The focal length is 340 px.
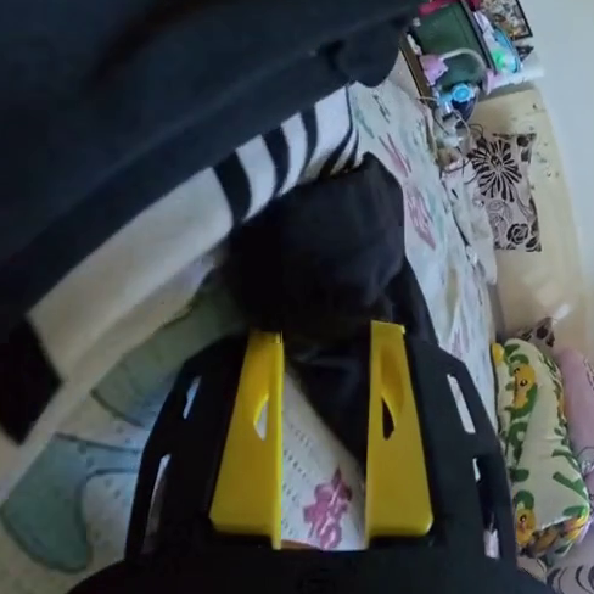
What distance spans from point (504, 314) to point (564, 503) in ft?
3.508

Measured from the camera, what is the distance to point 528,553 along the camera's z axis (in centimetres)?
87.2

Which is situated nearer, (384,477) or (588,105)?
(384,477)

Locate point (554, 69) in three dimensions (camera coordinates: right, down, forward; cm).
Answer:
(125.8, -117.8, 118.6)

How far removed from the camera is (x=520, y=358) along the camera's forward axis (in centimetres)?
115.7

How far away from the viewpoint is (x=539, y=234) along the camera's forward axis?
4.697ft

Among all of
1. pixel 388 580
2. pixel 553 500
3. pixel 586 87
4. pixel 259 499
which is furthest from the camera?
pixel 586 87

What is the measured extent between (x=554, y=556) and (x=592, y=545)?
7.61 inches

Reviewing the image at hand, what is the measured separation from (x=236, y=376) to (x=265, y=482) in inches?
1.38

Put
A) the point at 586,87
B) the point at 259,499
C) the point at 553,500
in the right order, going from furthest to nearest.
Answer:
the point at 586,87, the point at 553,500, the point at 259,499

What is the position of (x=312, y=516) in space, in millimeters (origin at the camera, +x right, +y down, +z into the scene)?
(6, 104, 142)

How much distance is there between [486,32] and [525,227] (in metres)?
0.907

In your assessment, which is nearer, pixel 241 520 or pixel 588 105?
pixel 241 520

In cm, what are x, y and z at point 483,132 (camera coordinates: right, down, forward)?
(79.9, -73.5, 125.7)

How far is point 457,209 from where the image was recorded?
1.040 metres

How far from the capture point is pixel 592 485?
0.805 metres

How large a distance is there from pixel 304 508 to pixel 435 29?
171.8cm

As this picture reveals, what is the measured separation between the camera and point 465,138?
1.200 m

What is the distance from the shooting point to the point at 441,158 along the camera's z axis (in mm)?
1007

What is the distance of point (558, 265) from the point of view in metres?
1.463

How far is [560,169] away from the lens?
1.326 m

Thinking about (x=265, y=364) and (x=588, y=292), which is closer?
(x=265, y=364)

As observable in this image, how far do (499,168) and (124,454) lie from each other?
1.586 m
